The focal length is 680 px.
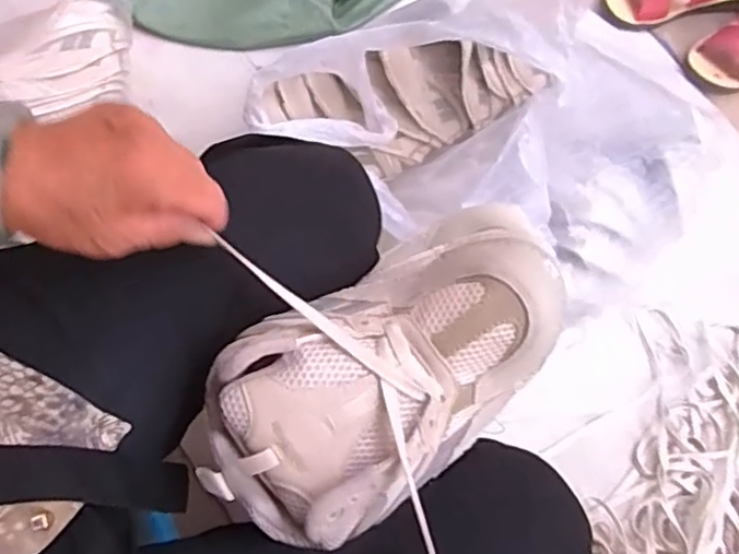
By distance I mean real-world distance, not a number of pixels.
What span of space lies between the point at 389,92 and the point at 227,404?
51.6 cm

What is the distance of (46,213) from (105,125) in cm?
4.8

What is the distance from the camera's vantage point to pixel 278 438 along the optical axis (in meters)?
0.35

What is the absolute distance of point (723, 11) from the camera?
1.01 meters

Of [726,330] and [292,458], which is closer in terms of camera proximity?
[292,458]

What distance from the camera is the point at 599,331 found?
0.85 meters

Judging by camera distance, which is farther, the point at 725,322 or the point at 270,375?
the point at 725,322

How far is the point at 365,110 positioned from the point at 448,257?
380mm

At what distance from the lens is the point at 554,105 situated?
0.56 meters

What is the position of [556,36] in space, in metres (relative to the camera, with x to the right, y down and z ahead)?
(0.142, -0.186, 0.540)

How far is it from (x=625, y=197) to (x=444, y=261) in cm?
37.2

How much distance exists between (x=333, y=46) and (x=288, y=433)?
1.431 ft

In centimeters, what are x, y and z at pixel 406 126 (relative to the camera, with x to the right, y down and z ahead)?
(4.0, -17.7, 80.0)

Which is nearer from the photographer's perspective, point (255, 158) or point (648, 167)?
point (255, 158)

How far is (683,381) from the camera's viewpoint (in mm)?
844

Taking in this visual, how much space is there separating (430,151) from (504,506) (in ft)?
1.72

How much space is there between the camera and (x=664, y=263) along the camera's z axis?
857 millimetres

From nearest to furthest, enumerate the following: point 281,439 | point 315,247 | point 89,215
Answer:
point 89,215
point 281,439
point 315,247

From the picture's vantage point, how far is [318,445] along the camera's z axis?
35.3 centimetres

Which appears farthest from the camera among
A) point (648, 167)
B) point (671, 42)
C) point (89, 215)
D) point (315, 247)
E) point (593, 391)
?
point (671, 42)

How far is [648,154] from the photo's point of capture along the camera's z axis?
689 mm

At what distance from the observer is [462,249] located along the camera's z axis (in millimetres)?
390

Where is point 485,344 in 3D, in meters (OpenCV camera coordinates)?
(0.058, 0.035, 0.365)
